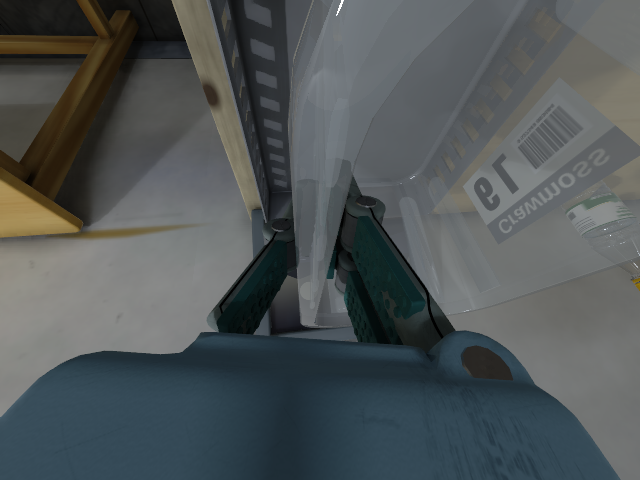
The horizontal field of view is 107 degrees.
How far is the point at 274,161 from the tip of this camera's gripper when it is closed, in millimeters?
221

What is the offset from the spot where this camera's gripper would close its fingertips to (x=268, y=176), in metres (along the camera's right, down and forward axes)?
(-0.076, -0.075, 0.215)

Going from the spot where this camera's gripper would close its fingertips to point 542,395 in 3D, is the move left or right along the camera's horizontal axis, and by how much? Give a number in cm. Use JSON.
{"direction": "right", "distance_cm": 3.2}

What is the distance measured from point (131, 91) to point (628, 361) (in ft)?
4.003

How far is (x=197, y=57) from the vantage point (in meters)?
0.212

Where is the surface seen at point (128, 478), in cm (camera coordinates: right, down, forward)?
(-2.1, 2.6, 2.6)

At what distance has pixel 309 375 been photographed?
3.6 cm

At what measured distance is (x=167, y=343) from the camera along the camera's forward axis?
0.367m

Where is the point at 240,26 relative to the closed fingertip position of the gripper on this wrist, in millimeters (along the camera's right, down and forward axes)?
(-65, -156, 64)

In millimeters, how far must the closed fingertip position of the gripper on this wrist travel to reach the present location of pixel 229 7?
173

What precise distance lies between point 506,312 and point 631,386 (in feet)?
0.648

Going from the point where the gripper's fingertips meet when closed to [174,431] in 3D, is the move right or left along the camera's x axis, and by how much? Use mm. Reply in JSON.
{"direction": "left", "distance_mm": 19}

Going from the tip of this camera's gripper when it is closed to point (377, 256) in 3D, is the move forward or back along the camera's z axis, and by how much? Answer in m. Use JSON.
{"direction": "back", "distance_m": 0.062}

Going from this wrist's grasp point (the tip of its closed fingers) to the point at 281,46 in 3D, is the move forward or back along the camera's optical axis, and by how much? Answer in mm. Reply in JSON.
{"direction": "forward", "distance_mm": 79}

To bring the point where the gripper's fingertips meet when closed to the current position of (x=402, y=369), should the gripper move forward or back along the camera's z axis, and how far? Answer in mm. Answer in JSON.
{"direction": "back", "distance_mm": 89}

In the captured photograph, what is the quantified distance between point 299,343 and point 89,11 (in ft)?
3.135

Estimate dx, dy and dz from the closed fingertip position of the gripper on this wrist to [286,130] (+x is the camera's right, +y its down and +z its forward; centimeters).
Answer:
(-4.1, -11.3, 15.3)

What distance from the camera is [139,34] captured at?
0.761 m

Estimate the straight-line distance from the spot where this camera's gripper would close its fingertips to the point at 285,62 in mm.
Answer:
175

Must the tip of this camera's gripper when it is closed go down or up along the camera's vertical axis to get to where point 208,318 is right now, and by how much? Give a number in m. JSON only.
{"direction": "down", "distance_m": 0.040}
